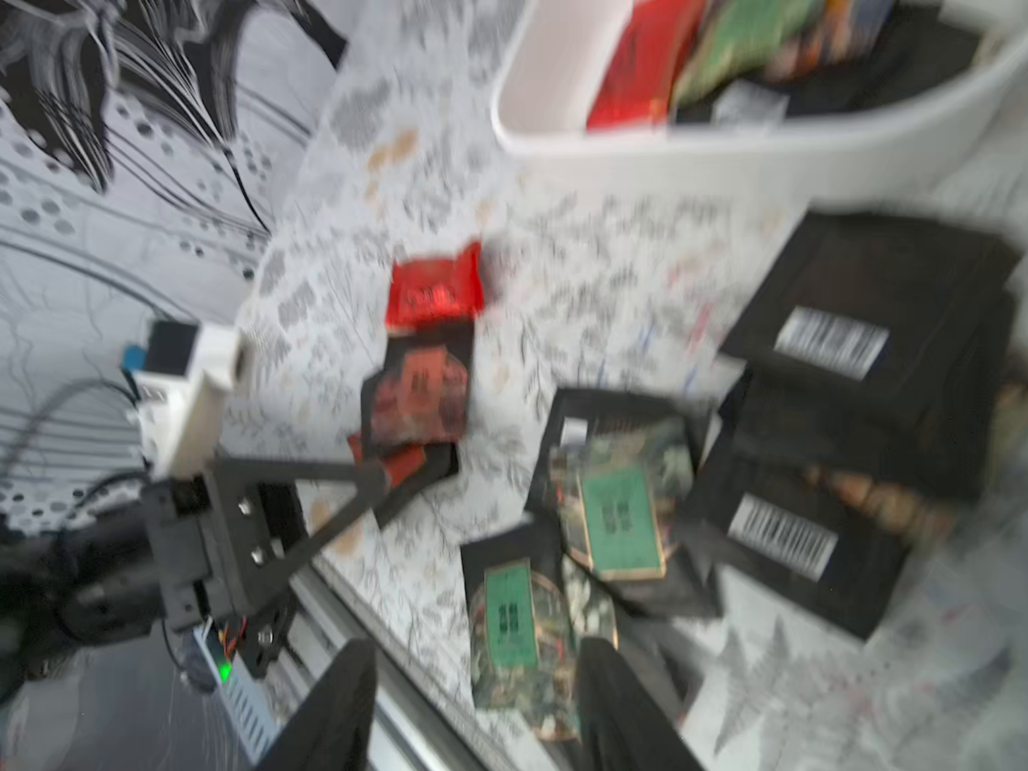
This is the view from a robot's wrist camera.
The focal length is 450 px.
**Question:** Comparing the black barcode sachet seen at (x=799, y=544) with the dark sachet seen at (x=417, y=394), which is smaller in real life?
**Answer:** black barcode sachet

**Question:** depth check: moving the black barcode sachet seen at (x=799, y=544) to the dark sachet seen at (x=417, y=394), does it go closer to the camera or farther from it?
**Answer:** farther

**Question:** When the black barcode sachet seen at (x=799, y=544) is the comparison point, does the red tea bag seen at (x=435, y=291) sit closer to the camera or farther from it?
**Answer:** farther

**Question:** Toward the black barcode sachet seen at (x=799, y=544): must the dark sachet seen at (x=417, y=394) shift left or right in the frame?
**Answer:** right

